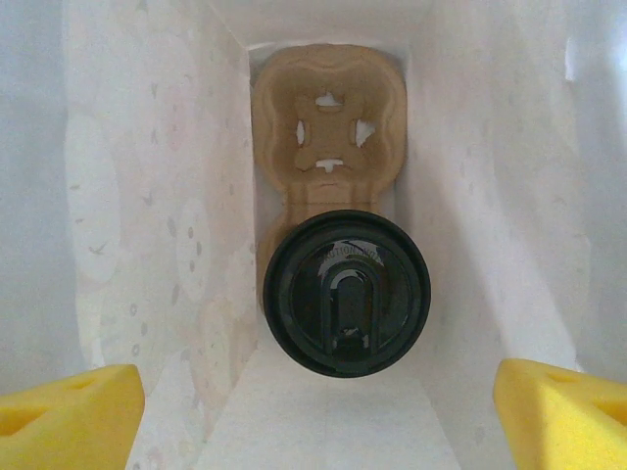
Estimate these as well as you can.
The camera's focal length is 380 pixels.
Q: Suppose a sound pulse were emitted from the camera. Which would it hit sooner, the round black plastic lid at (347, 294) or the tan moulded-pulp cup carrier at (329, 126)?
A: the round black plastic lid
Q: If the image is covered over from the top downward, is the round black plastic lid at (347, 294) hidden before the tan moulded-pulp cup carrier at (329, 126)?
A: no
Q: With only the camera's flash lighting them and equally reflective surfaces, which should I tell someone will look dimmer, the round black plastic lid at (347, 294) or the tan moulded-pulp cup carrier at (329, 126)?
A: the tan moulded-pulp cup carrier
